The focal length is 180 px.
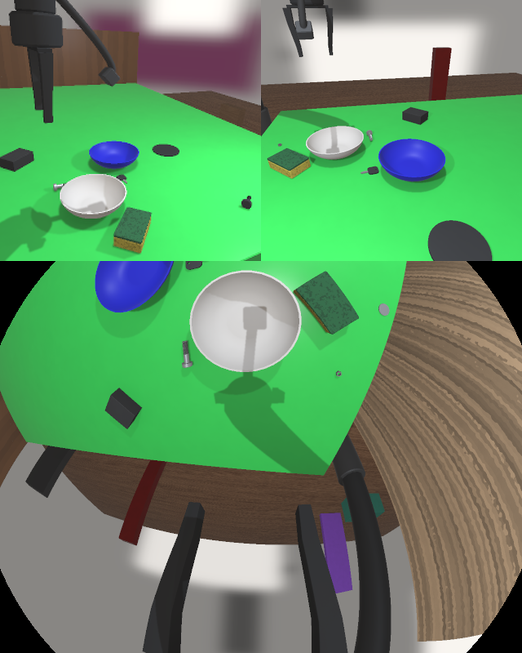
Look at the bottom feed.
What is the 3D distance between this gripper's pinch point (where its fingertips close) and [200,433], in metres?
0.32

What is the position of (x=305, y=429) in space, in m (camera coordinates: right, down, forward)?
(0.099, -0.061, 0.382)

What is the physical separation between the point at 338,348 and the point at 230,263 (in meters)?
0.23

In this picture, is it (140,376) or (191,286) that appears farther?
(140,376)

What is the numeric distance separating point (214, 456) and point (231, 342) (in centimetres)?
28.7

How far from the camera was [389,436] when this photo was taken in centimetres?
51.7

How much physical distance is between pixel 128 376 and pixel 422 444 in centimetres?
76.5

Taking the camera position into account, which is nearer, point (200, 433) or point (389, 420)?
point (200, 433)

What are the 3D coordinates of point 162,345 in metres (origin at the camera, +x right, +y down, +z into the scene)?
(-0.179, -0.201, 0.239)

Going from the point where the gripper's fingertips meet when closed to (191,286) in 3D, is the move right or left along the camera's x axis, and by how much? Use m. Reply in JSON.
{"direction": "left", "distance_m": 0.100}

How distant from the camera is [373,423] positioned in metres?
0.61

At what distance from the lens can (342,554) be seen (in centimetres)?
221.5

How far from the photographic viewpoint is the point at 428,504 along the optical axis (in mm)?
316

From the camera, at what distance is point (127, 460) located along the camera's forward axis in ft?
6.01

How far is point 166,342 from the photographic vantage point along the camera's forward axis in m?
0.24

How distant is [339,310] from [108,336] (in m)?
0.42

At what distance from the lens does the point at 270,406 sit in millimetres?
342

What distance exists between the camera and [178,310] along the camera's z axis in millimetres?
196

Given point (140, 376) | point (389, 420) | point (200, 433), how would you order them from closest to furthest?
1. point (140, 376)
2. point (200, 433)
3. point (389, 420)

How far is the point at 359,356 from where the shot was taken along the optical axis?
0.25 m

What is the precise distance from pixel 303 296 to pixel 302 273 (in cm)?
5.4

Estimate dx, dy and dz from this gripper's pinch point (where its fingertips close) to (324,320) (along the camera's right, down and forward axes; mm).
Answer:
(100, -235, 69)

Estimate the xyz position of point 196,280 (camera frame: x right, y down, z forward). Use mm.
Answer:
(-99, -272, 161)

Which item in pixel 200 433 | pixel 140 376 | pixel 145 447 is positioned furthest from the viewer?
pixel 145 447

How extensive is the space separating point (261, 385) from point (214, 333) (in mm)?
127
